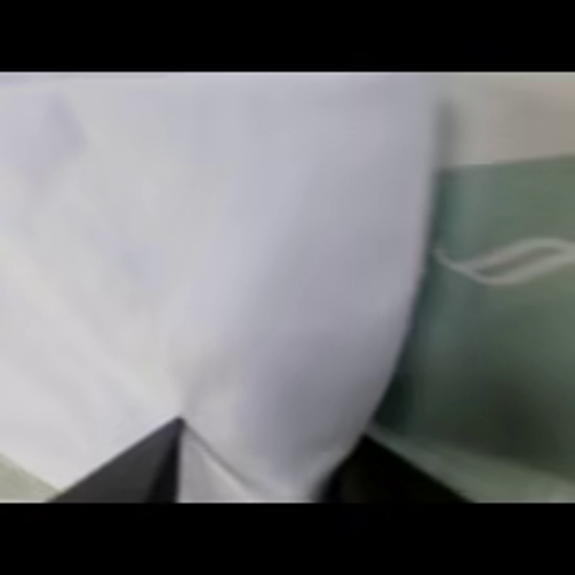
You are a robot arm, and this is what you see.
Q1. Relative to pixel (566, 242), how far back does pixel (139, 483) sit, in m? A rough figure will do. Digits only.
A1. 0.03

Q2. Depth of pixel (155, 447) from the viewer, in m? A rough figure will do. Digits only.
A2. 0.17

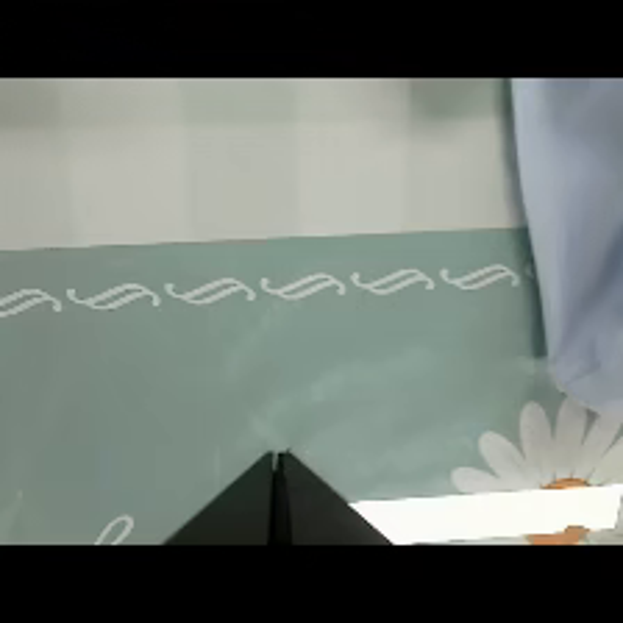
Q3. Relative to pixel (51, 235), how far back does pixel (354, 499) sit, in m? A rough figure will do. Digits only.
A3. 0.06

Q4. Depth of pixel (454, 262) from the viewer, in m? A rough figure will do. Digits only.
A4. 0.27

